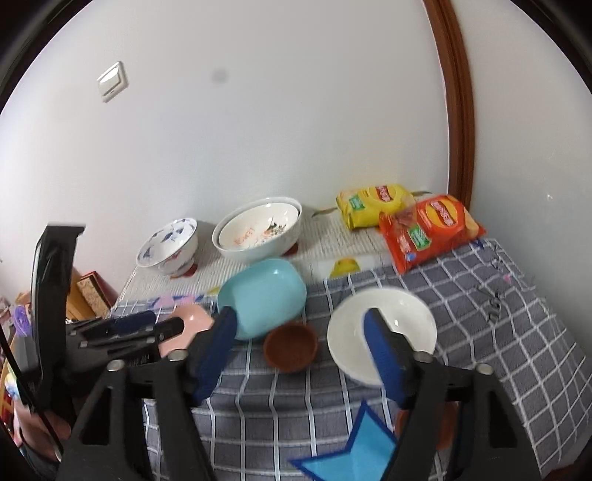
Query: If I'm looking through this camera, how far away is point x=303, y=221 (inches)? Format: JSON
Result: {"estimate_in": 21}
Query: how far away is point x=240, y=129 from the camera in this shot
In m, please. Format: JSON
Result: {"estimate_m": 0.45}
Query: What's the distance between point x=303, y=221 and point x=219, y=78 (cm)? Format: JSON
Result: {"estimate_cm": 40}
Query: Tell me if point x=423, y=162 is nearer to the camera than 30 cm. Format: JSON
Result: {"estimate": false}
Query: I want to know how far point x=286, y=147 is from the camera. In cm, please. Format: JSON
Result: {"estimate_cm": 48}
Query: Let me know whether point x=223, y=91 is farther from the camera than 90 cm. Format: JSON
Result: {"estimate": false}
